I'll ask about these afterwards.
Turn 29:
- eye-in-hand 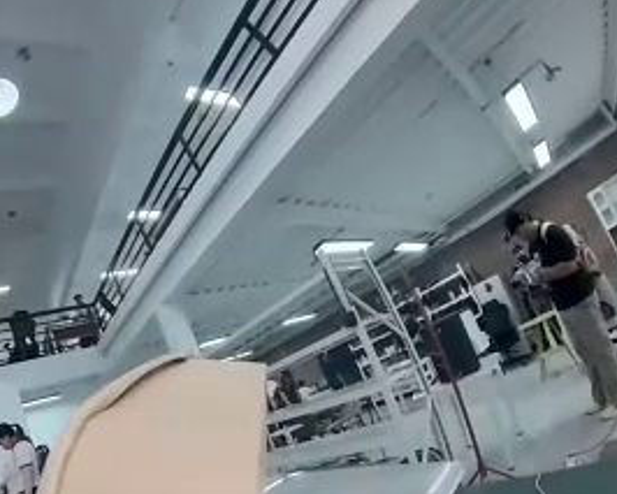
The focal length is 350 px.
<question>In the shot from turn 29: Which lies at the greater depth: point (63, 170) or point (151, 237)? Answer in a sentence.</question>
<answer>Point (63, 170) sits farther back.</answer>
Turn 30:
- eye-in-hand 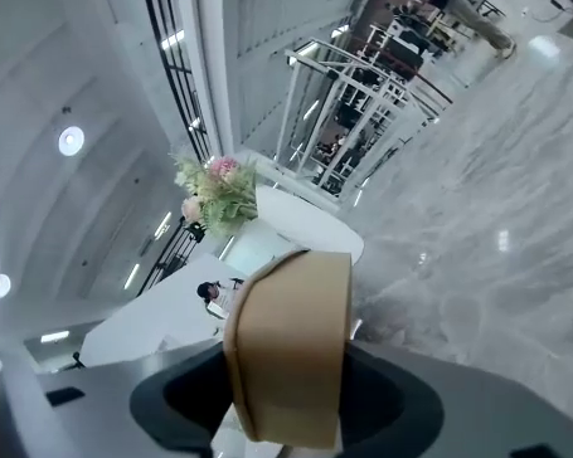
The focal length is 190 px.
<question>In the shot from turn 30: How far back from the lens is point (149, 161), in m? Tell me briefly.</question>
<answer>5.11 m or so.</answer>
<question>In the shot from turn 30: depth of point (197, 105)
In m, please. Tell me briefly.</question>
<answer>Somewhere near 2.93 m.</answer>
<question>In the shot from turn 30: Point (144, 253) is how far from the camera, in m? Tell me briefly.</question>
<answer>Estimated at 6.77 m.</answer>
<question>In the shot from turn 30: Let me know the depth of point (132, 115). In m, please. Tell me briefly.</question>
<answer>About 3.52 m from the camera.</answer>
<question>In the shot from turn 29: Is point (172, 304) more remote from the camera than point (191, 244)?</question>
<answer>yes</answer>
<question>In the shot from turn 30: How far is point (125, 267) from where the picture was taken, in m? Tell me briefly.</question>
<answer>Close to 5.94 m.</answer>
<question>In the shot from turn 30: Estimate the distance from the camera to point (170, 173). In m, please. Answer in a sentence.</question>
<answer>That's 5.90 m.</answer>
